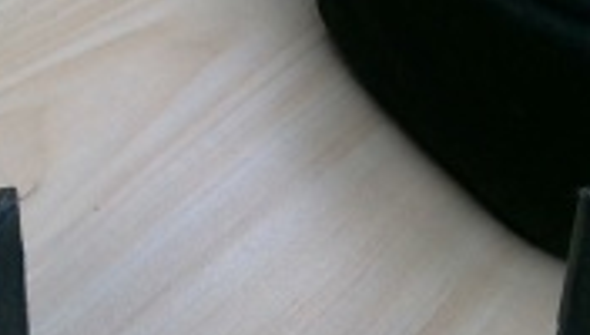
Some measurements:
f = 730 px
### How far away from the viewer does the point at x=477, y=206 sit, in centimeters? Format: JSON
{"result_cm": 19.3}

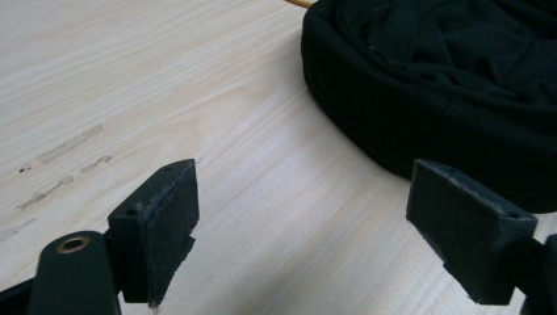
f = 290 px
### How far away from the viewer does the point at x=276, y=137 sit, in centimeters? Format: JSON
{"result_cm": 19.5}

